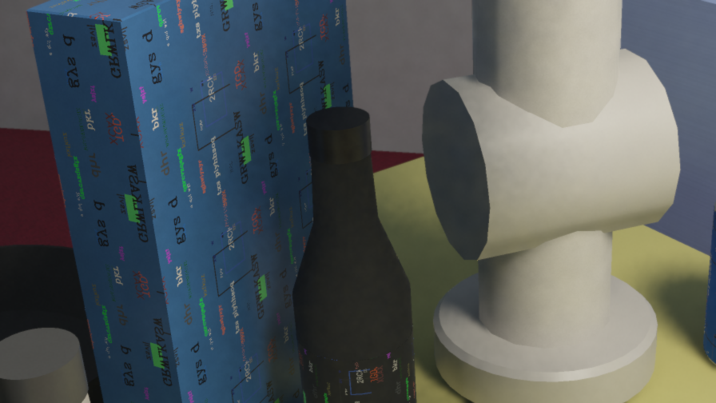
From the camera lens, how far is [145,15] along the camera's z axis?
0.48m

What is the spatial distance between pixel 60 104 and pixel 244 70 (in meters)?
0.09

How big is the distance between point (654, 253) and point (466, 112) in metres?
0.30

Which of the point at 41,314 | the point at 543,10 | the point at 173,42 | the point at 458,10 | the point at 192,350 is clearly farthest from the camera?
the point at 458,10

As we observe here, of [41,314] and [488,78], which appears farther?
[41,314]

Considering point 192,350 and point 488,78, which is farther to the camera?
point 488,78

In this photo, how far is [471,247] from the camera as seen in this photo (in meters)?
0.66

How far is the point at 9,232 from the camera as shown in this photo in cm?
279.3

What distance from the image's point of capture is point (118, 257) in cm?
52.6

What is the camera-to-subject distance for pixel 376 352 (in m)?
0.56

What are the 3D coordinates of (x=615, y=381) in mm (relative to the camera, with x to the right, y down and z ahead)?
(155, 109, 681)

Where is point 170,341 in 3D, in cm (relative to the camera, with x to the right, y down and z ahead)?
(-8.8, 6.6, 53.2)

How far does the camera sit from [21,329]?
2.677 feet

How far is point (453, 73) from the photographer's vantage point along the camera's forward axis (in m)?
2.94

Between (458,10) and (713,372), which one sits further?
(458,10)

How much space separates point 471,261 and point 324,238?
0.34 meters

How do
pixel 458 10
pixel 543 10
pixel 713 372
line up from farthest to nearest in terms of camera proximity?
pixel 458 10 > pixel 713 372 > pixel 543 10

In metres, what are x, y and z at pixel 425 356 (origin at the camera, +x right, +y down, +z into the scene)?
(0.045, 0.104, 0.759)

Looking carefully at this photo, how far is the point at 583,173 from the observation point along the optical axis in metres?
0.63

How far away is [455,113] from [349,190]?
13.9cm

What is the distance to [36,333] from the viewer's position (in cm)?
37.5

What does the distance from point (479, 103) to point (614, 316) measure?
0.18 metres

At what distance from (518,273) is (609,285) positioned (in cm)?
6.7
